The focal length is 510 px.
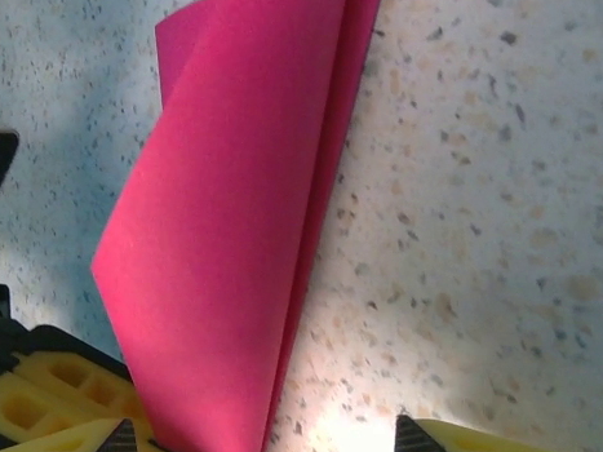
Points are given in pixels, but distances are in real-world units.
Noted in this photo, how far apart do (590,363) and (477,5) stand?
0.067m

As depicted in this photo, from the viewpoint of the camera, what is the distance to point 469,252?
0.330ft

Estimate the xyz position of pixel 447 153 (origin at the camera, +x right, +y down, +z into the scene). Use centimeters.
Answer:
(2.8, -1.4, 10.2)

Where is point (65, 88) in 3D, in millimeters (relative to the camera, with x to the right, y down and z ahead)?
(-91, -53, 191)

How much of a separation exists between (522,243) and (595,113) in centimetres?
2.4

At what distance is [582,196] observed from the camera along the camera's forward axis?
0.089 m

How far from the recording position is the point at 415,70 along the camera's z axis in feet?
0.348

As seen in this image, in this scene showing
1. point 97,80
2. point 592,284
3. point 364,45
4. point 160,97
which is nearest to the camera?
point 592,284

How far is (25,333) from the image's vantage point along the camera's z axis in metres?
0.139

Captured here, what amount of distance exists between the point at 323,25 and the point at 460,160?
0.124 feet

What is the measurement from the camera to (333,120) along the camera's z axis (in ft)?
0.374

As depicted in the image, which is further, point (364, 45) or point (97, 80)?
point (97, 80)

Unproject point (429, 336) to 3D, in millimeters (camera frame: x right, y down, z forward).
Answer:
(26, 23, 106)

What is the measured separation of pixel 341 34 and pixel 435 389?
77 mm

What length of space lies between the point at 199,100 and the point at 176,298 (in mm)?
43

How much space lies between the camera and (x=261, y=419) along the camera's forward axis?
0.403 feet

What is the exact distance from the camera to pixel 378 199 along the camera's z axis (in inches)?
4.39

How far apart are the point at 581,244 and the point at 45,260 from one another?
0.197 metres

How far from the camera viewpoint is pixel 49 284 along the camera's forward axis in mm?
207

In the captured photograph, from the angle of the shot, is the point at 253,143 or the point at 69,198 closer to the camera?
the point at 253,143

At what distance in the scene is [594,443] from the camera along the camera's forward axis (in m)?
0.089

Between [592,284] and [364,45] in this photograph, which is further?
[364,45]

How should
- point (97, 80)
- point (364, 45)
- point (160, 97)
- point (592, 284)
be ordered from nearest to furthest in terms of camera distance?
1. point (592, 284)
2. point (364, 45)
3. point (160, 97)
4. point (97, 80)
